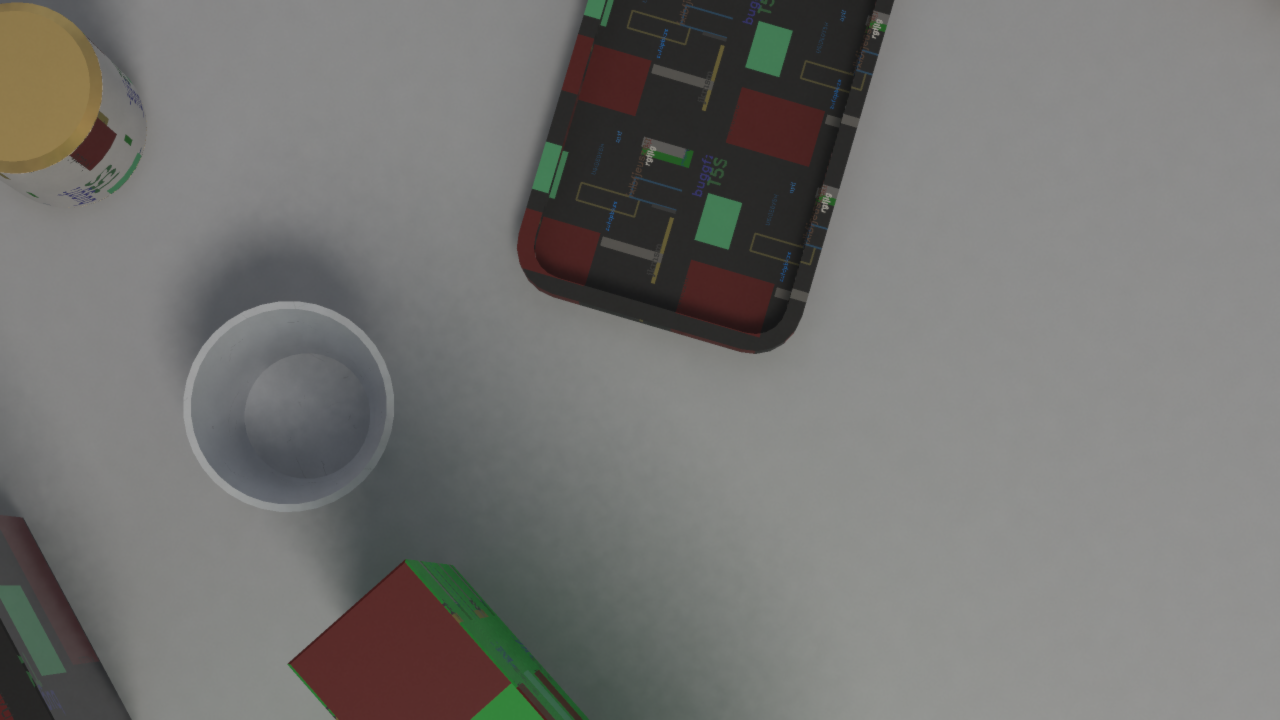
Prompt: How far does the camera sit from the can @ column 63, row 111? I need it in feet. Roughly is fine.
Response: 4

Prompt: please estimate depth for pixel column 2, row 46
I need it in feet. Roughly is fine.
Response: 4

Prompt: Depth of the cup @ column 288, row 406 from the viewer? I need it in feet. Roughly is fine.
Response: 4

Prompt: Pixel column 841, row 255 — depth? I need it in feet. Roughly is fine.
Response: 4

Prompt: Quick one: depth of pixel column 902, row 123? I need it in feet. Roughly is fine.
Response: 5

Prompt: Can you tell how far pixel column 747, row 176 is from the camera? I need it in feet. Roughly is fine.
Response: 4

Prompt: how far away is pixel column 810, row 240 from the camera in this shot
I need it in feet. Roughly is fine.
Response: 4

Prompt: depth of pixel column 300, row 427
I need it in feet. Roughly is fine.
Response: 4

